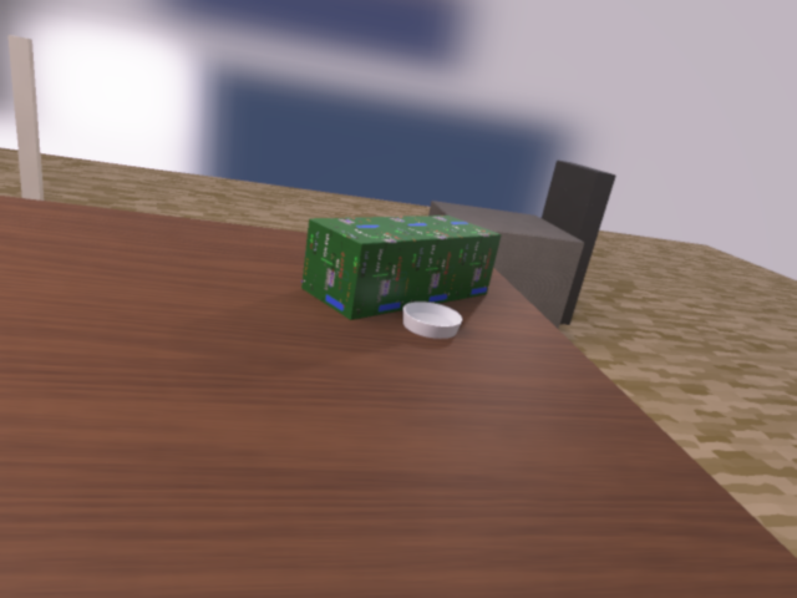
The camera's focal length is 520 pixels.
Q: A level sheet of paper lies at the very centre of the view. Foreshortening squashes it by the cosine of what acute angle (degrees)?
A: Roughly 70 deg
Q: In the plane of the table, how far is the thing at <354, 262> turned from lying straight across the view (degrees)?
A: Roughly 42 deg
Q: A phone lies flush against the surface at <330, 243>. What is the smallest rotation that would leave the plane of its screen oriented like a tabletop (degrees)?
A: Roughly 90 deg
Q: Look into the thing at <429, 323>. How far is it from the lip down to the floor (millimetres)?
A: Roughly 11mm
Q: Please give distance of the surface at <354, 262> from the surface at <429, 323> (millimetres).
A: Roughly 102mm
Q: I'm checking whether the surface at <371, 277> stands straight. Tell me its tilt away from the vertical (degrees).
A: Roughly 0 deg
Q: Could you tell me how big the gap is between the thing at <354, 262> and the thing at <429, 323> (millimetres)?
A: Roughly 12mm
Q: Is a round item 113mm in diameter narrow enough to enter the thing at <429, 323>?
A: No
